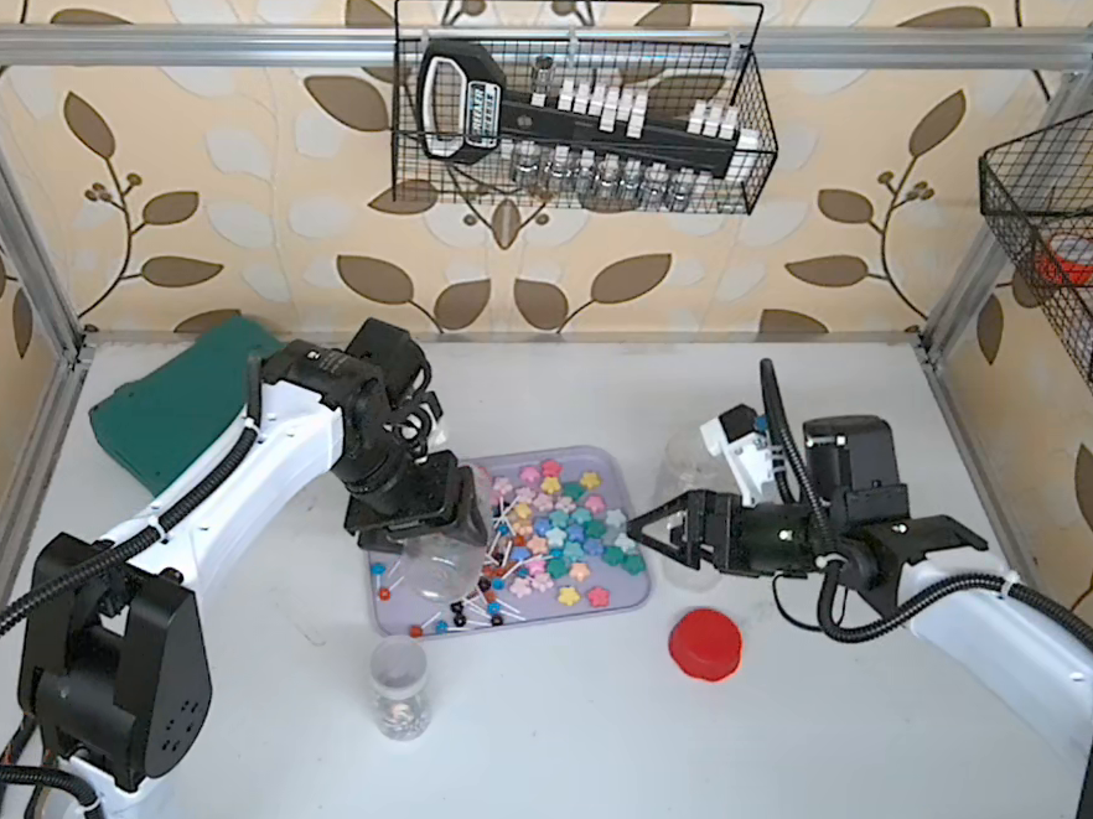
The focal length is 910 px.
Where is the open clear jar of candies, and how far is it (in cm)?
(399, 669), 84.6 cm
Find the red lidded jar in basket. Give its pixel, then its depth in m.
(1075, 264), 0.823 m
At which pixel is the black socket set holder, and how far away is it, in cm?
(600, 139), 84.6 cm
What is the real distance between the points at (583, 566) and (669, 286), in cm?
41.3
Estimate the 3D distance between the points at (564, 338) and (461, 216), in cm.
24.4
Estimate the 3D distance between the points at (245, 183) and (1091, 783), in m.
0.961
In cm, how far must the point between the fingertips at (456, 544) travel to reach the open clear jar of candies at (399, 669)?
12.7
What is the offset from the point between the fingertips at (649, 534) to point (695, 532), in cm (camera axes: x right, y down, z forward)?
1.7, -1.3, -9.4
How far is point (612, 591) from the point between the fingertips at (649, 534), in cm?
14.8
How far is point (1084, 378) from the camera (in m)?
0.767
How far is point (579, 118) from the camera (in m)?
0.853
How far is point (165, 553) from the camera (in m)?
0.511
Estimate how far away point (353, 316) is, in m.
1.231
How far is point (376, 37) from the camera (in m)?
0.921
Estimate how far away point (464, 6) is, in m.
0.919
